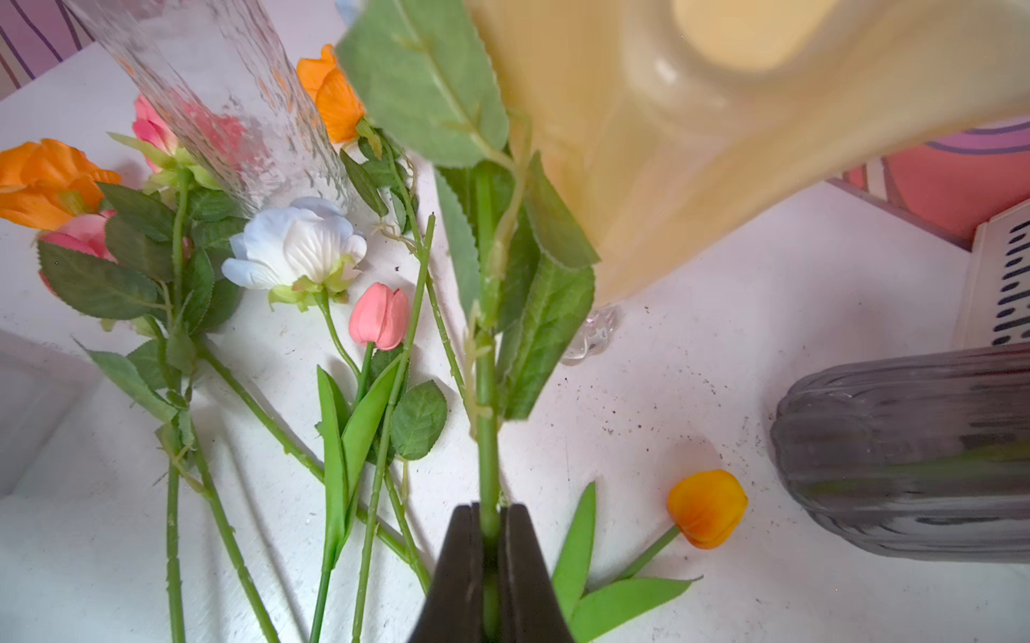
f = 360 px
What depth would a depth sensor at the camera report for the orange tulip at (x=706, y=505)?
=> 0.210 meters
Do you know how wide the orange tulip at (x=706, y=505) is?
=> 0.043 meters
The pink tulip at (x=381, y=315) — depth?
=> 0.241 meters
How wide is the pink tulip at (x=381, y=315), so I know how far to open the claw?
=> 0.037 meters
